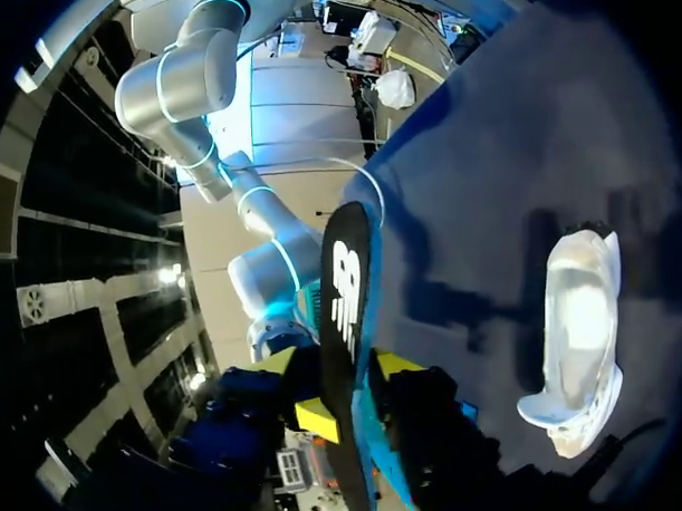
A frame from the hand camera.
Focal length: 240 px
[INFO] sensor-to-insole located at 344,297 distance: 11.5 centimeters
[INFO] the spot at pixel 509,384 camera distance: 27.6 centimeters
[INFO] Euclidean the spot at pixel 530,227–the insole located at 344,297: 30.0 centimeters
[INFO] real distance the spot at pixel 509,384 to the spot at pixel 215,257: 219.3 centimeters
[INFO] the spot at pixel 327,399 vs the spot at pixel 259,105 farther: The spot at pixel 259,105
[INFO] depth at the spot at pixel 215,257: 193.6 centimeters
